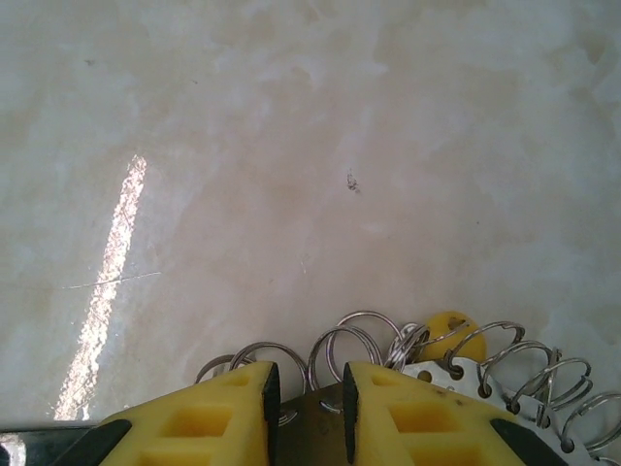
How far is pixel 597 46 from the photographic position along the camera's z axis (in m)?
0.144

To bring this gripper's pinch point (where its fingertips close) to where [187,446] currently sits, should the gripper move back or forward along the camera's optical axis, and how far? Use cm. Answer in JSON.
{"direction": "back", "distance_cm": 3.4}

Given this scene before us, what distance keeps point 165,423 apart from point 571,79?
0.556ft

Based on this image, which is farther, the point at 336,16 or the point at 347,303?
the point at 336,16

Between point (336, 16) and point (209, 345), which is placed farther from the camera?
point (336, 16)

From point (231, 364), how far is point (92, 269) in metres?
0.050

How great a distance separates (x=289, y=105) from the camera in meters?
0.129

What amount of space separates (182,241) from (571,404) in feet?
0.425

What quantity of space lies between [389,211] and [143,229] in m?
0.078

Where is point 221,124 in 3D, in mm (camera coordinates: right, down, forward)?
(-29, -37, 126)

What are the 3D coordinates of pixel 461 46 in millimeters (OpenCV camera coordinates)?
(55, -70, 139)

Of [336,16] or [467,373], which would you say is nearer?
[467,373]

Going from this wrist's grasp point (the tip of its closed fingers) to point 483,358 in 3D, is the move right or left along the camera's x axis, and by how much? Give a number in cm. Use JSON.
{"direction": "right", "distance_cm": 5.1}

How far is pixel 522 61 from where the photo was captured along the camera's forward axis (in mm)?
140

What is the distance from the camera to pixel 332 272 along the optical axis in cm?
11.9

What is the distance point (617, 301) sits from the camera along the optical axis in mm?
124

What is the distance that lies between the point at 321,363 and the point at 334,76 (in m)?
0.096

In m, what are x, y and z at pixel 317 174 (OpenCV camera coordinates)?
(0.002, -0.020, 0.125)

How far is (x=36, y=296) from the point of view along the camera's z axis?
0.110 meters

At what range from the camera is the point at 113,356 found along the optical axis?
0.109 m

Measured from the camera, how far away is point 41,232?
0.375 feet

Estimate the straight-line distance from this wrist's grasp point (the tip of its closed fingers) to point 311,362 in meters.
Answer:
0.019

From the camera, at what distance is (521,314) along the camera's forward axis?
0.120 metres

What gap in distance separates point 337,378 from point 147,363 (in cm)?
5.5

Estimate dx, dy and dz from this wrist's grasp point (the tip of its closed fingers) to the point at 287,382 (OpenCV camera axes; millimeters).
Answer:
(-7, 7, 18)
